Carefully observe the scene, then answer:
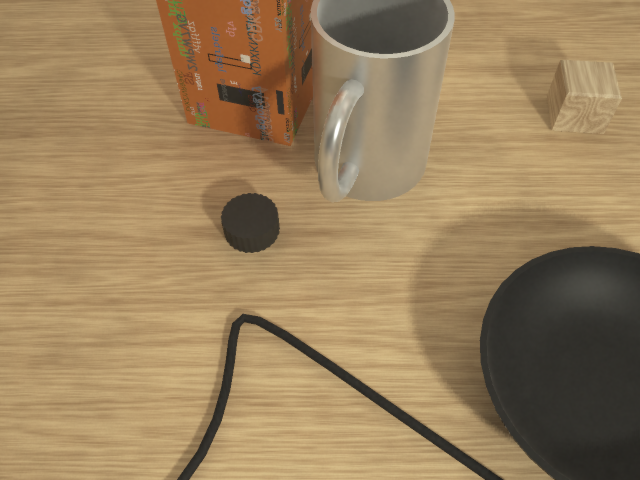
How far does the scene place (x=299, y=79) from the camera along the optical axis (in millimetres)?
368

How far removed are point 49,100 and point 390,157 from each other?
23.6 centimetres

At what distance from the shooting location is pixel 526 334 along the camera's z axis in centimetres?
30.3

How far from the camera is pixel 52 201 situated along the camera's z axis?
363 mm

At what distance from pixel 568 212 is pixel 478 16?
0.183 m

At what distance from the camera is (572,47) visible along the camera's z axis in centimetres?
43.7

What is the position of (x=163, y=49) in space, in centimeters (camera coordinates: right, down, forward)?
(-11.1, -13.5, 44.1)

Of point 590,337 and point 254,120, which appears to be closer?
point 590,337

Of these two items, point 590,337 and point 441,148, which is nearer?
point 590,337

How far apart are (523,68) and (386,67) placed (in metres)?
0.185

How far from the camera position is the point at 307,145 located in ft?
1.268

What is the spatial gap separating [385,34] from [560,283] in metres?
0.162

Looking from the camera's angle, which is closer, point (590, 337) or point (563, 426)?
point (563, 426)

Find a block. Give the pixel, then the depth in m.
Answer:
(583, 96), 0.365 m

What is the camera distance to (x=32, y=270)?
0.336 meters

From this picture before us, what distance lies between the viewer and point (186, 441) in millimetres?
283

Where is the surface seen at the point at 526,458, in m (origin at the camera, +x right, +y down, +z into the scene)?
(0.092, 0.097, 0.277)

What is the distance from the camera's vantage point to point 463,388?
0.969 feet
